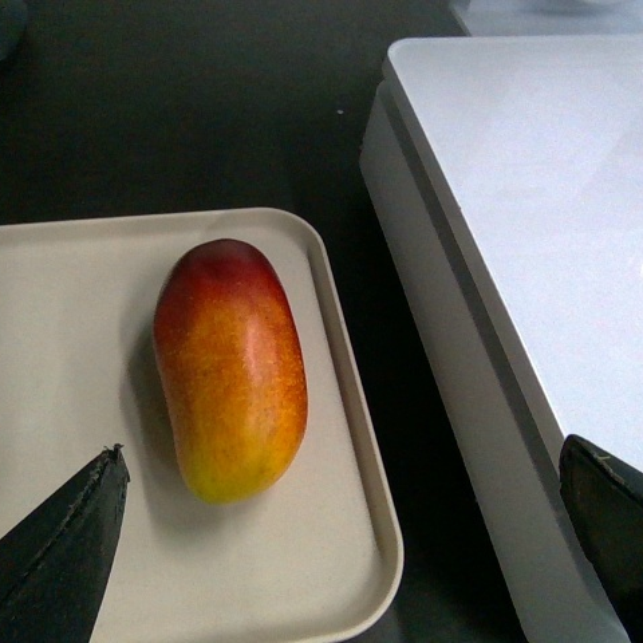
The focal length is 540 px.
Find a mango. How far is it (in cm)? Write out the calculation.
Position in the image: (224, 334)
Endpoints: (205, 243), (257, 494)
Size in pixels = √((257 − 205)² + (494 − 243)²) = 256 px
Physical size ≈ 10.9 cm
Distance = focal length × physical size / size in pixels = 540 × 10.9 / 256 = 23.0 cm
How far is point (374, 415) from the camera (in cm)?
25.6
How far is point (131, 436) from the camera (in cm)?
24.3
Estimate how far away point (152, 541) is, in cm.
22.0
